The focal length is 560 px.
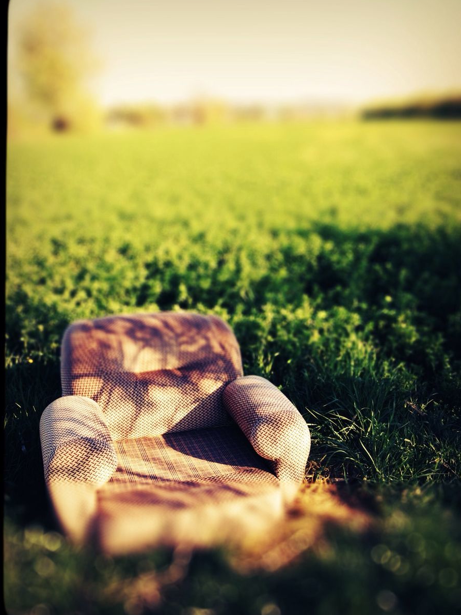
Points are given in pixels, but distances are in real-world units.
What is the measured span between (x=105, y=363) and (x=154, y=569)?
1.68 meters

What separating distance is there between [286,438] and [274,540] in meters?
0.95

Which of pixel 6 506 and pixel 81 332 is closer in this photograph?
pixel 6 506

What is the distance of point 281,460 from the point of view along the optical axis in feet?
9.32

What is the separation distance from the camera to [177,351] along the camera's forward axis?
3465 millimetres

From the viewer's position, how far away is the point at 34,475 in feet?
10.4

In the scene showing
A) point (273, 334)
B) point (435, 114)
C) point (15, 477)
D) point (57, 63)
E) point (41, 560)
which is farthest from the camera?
point (57, 63)

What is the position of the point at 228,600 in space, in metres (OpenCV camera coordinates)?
(0.00, 0.90, 1.71)

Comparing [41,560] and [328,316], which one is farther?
[328,316]

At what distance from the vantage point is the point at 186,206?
33.4 feet

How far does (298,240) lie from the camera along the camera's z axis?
749 centimetres

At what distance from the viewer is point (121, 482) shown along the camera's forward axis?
272cm

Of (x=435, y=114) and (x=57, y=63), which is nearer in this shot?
(x=435, y=114)

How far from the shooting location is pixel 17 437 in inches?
132

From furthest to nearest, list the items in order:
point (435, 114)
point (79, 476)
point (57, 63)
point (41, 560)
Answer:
point (57, 63), point (435, 114), point (79, 476), point (41, 560)

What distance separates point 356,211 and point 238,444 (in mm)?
7063

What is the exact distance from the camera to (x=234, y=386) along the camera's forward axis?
328 cm

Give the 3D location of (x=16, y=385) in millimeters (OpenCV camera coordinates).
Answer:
(-1532, 555, 3990)

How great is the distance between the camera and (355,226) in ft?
27.1

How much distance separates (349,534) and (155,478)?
4.20 ft

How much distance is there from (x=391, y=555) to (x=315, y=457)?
172 cm

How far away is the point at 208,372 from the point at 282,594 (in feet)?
5.81

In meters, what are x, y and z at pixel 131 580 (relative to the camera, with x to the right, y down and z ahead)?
(-0.31, 0.85, 1.74)
